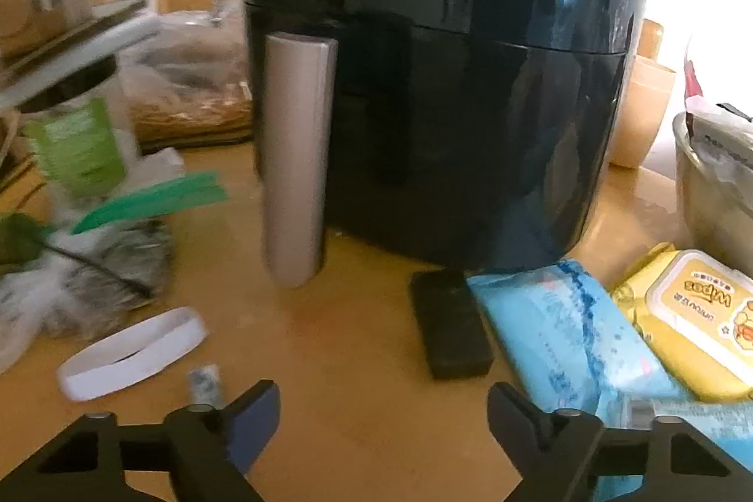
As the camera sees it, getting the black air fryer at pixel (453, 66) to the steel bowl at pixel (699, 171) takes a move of 16 centimeters to the right, 3 centimeters down and 3 centimeters forward.
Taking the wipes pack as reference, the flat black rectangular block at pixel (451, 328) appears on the left side in the photo.
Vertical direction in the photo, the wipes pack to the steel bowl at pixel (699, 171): up.
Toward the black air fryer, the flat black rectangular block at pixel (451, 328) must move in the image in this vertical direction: up.
